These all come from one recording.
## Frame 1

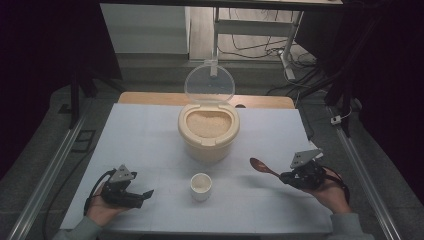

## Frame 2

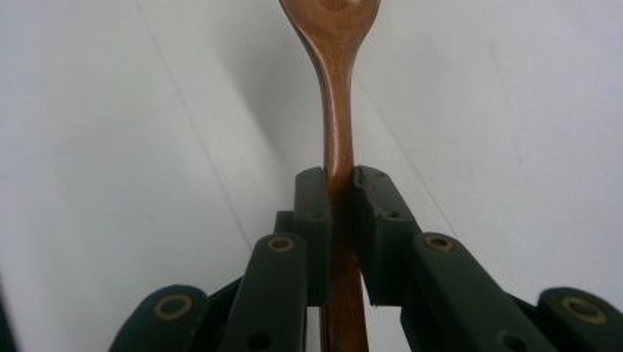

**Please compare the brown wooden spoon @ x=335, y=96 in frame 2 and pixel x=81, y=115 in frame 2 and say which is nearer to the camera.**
The brown wooden spoon @ x=335, y=96 in frame 2.

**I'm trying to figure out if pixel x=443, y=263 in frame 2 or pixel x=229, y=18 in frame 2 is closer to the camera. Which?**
Pixel x=443, y=263 in frame 2.

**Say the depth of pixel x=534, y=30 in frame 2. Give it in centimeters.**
Around 19.6 centimeters.

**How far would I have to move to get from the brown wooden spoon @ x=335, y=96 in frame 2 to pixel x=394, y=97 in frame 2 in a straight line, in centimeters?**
Around 9.0 centimeters.

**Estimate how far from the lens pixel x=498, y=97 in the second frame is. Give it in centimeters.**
Around 18.4 centimeters.

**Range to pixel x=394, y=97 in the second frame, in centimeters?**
Around 18.0 centimeters.

